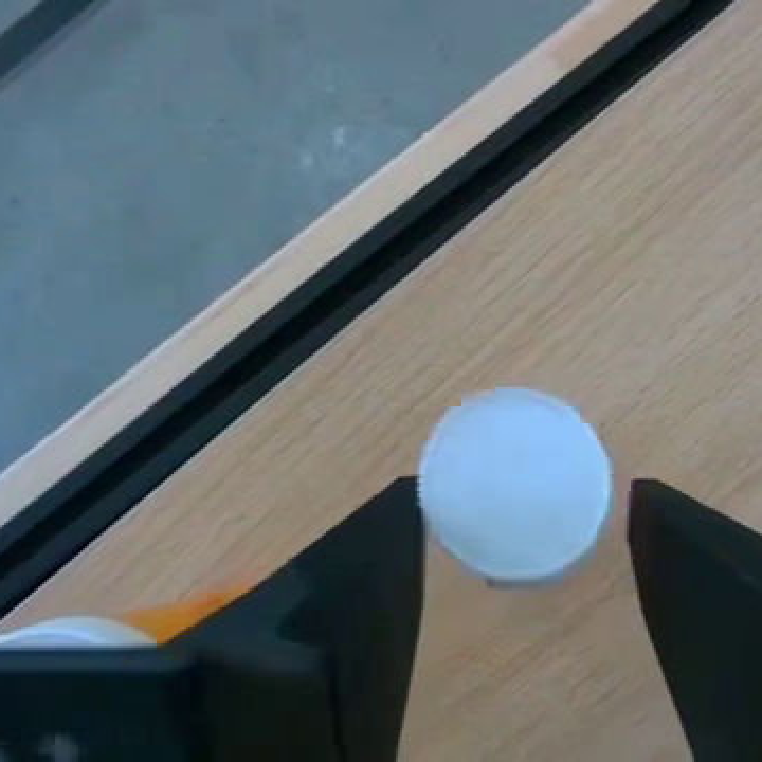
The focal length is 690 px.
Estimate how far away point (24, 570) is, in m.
0.187
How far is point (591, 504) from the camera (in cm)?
9.0
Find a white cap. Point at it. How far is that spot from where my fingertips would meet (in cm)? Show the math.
Where the fingertips would meet: at (531, 507), depth ≈ 11.0 cm
White cap: at (515, 466), depth ≈ 9.2 cm
Ahead = object depth − fingertip depth = 9.2 − 11.0 = -1.8 cm
Right of the fingertips ≈ -0.4 cm
Down from the fingertips ≈ -0.8 cm
Straight-line distance = √(ahead² + right² + down²) = √((-1.8)² + (-0.4)² + (-0.8)²) = 2.0 cm
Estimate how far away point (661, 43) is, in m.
0.187
